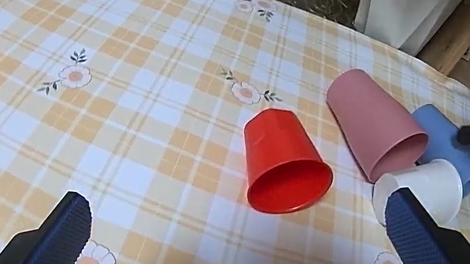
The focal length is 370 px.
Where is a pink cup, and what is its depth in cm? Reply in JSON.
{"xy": [384, 137], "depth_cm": 30.3}
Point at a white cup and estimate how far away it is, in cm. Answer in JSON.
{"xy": [434, 182], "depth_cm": 28.1}
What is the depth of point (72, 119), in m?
0.28
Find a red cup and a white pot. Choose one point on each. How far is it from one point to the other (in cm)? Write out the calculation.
Red cup: at (289, 176), depth ≈ 29.7 cm
White pot: at (401, 10), depth ≈ 49.5 cm
Offset across the image ≈ 27.6 cm
Depth offset = 49.5 - 29.7 = 19.8 cm
Distance = sqrt(offset across the image^2 + depth offset^2) = sqrt(27.6^2 + 19.8^2) = 34.0 cm
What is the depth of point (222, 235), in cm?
25.3
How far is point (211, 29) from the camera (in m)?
0.43
